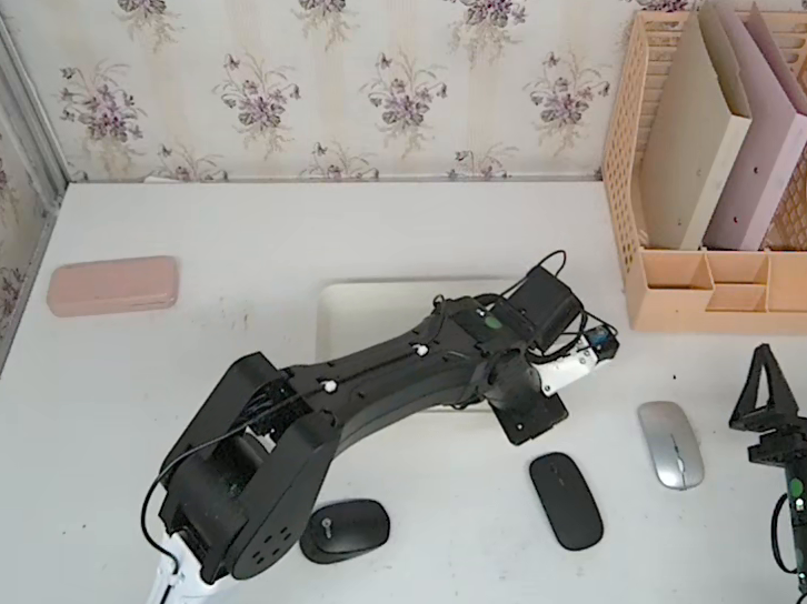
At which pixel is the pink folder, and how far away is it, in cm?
(781, 119), 89.6 cm
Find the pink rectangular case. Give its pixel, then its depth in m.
(151, 284), 1.090 m
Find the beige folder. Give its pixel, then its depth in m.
(696, 113), 1.025 m
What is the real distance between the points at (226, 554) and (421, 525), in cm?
40.7
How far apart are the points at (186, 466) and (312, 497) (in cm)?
9.4
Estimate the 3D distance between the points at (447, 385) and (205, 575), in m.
0.22
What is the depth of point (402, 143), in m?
1.22
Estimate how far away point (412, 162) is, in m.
1.24
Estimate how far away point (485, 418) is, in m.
0.97
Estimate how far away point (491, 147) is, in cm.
123.2
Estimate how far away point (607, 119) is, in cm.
119.7
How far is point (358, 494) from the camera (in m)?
0.92
